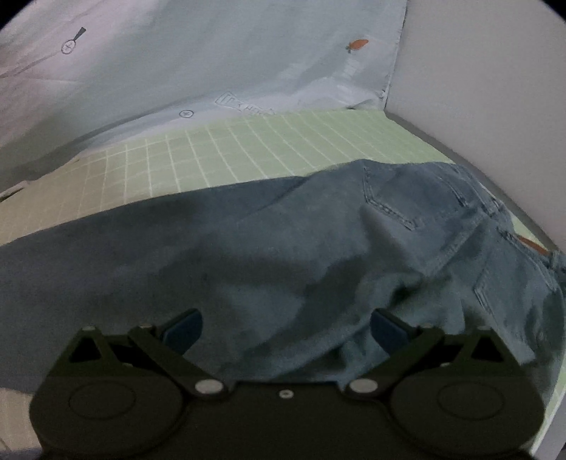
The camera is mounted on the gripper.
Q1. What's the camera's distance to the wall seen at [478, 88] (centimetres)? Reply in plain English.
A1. It's about 36.5 centimetres away.

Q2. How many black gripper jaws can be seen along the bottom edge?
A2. Two.

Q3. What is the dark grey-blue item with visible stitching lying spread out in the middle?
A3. It is a piece of clothing that looks like denim.

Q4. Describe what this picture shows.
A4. A dark denim-like garment is spread over a pale green surface with white lines, next to white fabric with small printed drawings, with a black two-part gripper in the foreground.

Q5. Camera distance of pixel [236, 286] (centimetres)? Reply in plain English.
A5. The depth is 20.3 centimetres.

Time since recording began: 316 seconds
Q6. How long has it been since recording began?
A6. 316 seconds.

